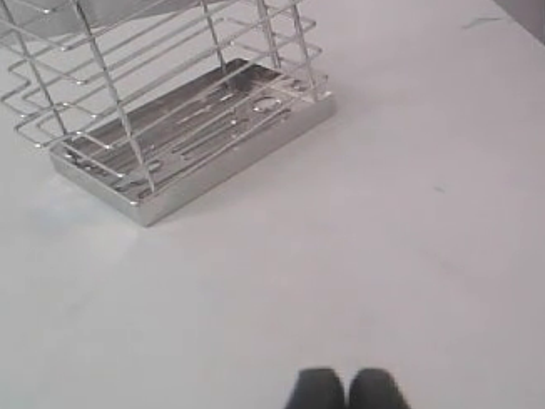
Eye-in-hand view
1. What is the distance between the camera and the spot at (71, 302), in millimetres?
413
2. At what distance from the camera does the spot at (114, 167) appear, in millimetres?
509
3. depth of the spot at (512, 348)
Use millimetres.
339
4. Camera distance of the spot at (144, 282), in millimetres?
417
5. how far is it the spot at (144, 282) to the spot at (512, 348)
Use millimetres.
183
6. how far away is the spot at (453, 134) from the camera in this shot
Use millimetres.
493
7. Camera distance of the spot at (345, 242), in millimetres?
419
